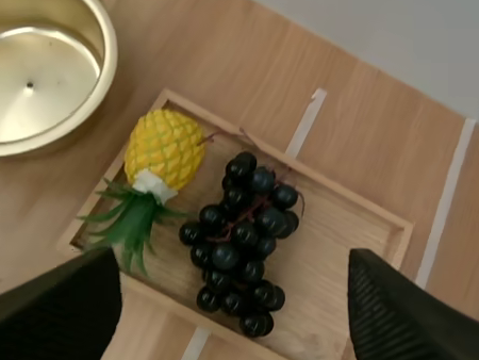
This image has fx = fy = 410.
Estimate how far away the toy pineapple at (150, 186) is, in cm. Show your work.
Physical size ≈ 10.9 cm
Opposite edges: (117, 244), (190, 118)
Size in the image = √((190 − 117)² + (244 − 118)²) = 146 px
Depth = focal length × physical size / size in the image = 410 × 10.9 / 146 = 30.6 cm
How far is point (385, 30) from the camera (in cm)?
39.8
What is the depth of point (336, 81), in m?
0.435
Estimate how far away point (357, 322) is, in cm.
10.5
